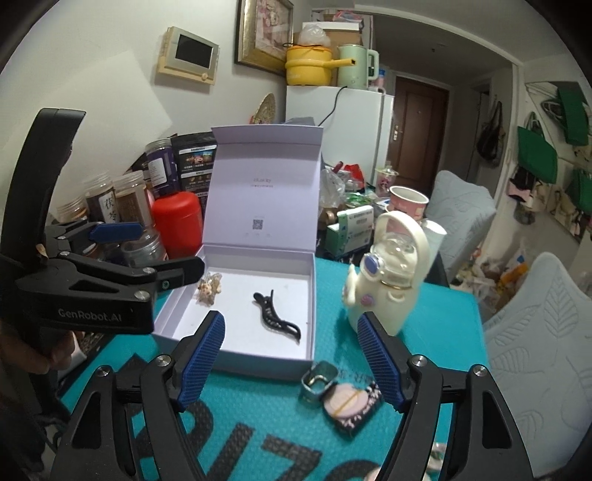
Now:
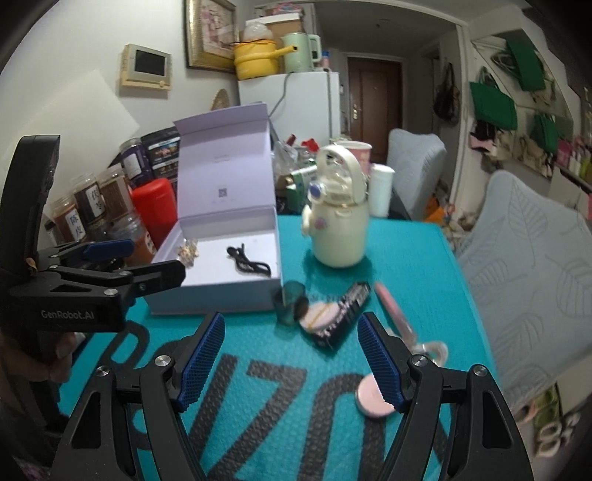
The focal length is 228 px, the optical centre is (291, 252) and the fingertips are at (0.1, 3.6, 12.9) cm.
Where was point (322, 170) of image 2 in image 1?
[381, 237]
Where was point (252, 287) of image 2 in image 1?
[281, 362]
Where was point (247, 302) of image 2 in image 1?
[271, 369]
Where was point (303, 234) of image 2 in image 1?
[345, 303]
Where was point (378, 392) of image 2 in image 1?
out of view
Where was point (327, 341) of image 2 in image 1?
[349, 431]
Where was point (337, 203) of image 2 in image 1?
[392, 284]
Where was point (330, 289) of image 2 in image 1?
[360, 365]
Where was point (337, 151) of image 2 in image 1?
[404, 222]
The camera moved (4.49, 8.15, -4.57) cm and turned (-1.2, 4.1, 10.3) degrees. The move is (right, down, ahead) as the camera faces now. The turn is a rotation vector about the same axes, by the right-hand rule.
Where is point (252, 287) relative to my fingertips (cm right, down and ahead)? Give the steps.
In image 1: (281, 362)
Lens distortion: too large to triangulate
Depth ≈ 29.5 cm
Right of the camera = (x - centre x) · depth / focal length = (252 - 291) · 29.5 / 228 = -5.0 cm
Down from the camera = (y - centre y) · depth / focal length = (287 - 252) · 29.5 / 228 = 4.5 cm
From the fingertips = (right, down, depth) - fingertips = (-5.0, 4.5, 29.5) - (0.1, 3.6, 12.9) = (-5.1, 0.9, 16.6) cm
Between the fingers? no
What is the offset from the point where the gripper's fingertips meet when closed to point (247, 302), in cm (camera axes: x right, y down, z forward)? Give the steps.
In image 1: (271, 369)
Lens distortion: too large to triangulate
Depth ≈ 31.0 cm
Right of the camera ≈ -6.1 cm
Down from the camera ≈ 6.9 cm
From the fingertips = (right, down, depth) - fingertips = (-6.1, 6.9, 31.0) - (0.1, 3.6, 12.9) = (-6.2, 3.3, 18.1) cm
Between the fingers? no
